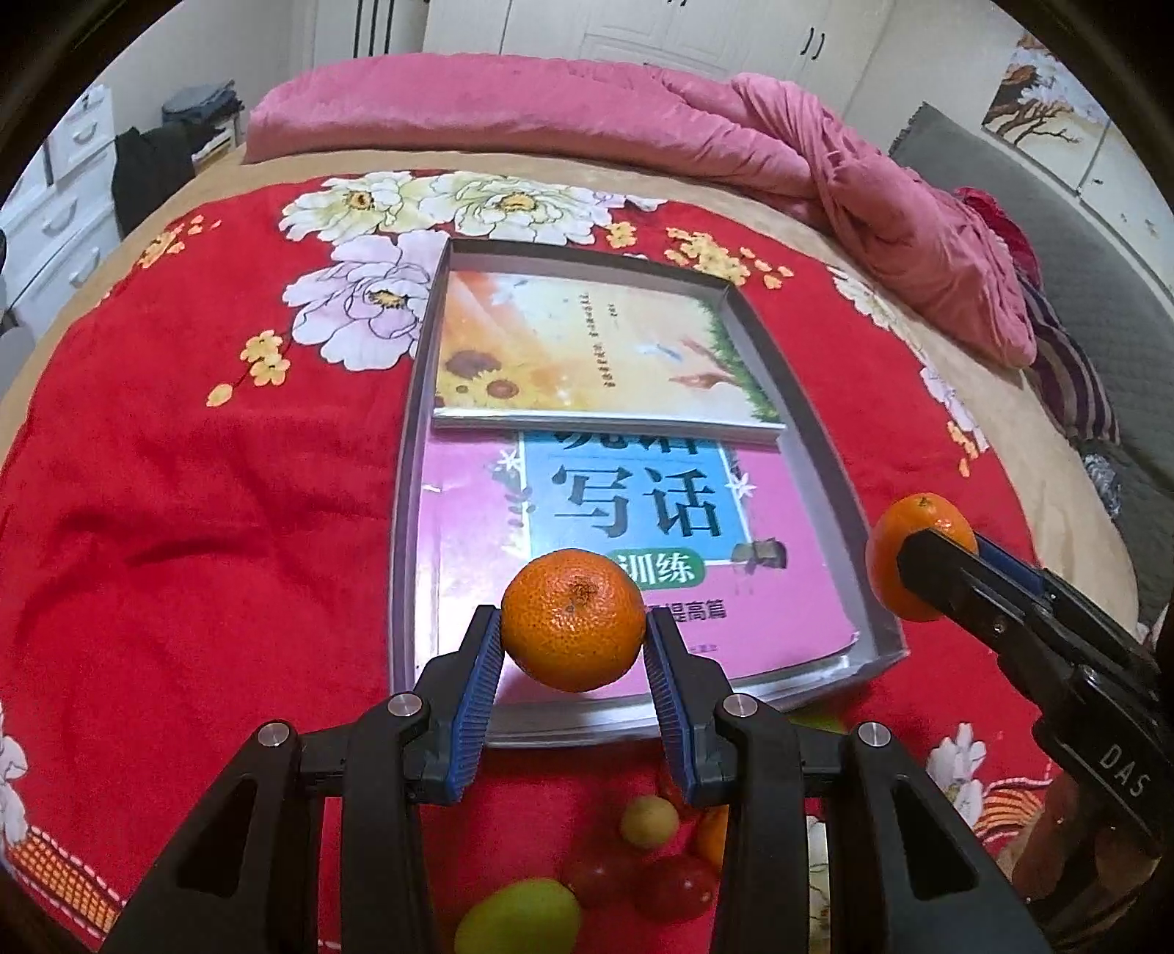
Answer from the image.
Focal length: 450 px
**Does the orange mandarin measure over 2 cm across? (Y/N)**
Y.

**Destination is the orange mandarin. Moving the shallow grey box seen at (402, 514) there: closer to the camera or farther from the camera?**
Closer.

